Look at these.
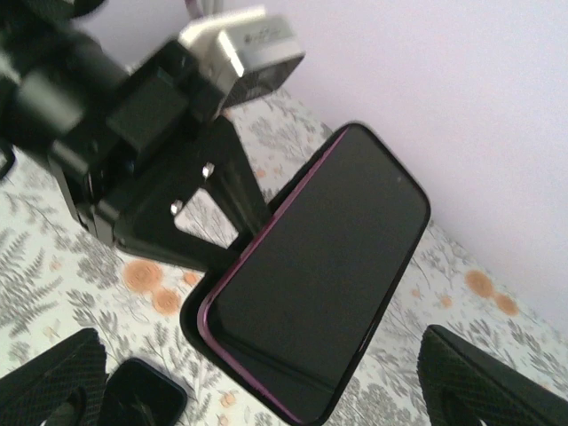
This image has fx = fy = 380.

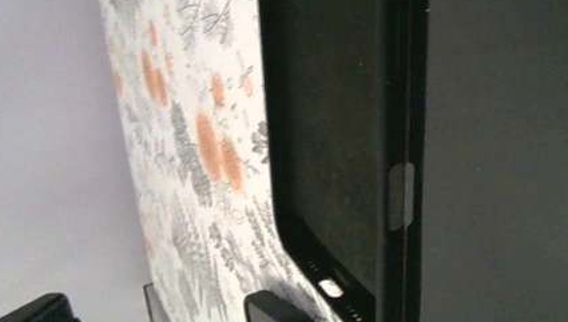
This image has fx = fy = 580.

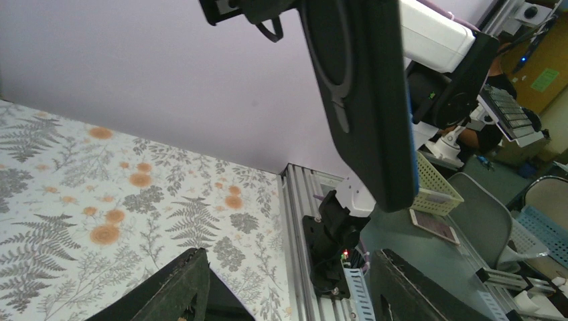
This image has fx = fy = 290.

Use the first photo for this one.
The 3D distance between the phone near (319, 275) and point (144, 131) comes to 3.8 in.
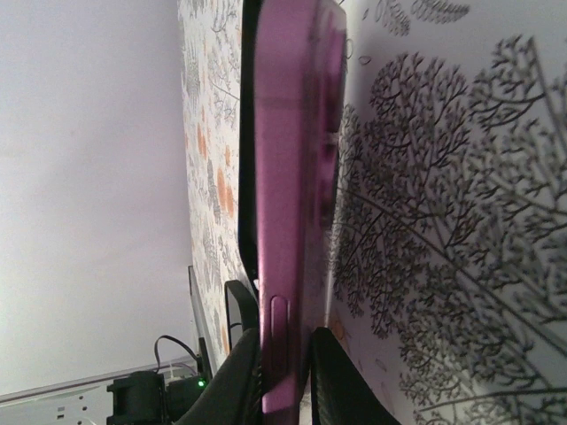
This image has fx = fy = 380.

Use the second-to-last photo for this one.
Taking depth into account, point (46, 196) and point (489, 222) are 46.0 in apart.
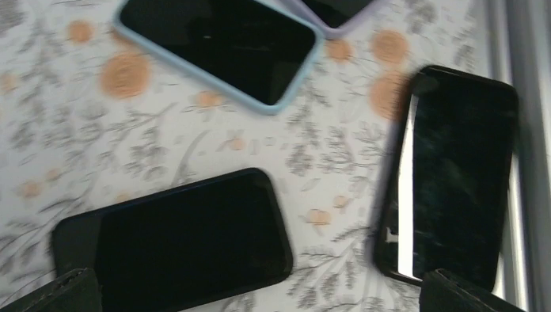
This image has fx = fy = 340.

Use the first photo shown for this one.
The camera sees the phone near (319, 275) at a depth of 6.8 in.
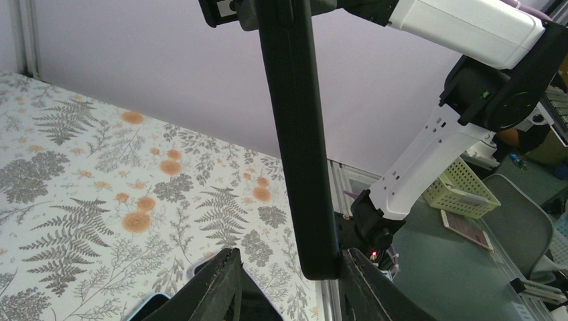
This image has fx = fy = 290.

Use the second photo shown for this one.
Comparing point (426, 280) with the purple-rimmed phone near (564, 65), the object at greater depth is point (426, 280).
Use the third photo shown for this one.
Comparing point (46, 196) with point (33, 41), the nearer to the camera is point (46, 196).
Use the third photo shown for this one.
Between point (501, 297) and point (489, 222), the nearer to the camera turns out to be point (501, 297).
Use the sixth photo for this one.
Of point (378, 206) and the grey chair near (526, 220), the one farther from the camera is the grey chair near (526, 220).
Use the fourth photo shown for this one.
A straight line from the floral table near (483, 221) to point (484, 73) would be 1.1 in long.
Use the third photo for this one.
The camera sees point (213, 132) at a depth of 30.5 in.
